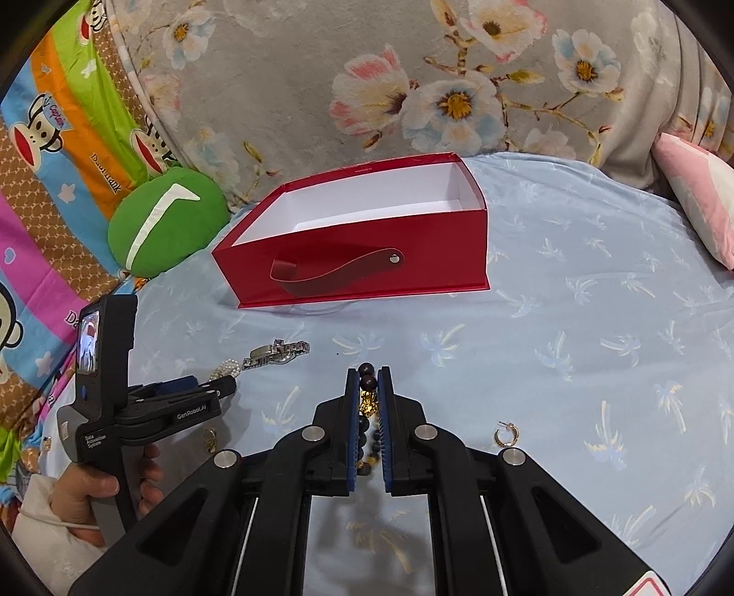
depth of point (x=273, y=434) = 0.21 metres
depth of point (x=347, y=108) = 0.48 metres
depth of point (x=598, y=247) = 0.30 metres
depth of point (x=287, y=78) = 0.42 metres
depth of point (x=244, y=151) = 0.58 metres
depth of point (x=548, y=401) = 0.18 metres
